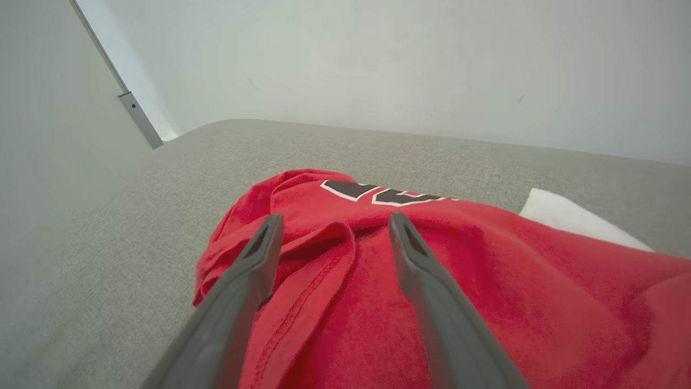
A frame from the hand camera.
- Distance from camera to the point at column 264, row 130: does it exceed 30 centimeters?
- Yep
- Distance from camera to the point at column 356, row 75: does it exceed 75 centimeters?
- Nope
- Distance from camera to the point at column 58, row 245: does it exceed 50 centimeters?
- Nope
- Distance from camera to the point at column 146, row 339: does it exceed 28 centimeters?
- Nope
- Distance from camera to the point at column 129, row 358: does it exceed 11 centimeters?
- Yep
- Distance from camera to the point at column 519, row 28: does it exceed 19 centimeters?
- Yep
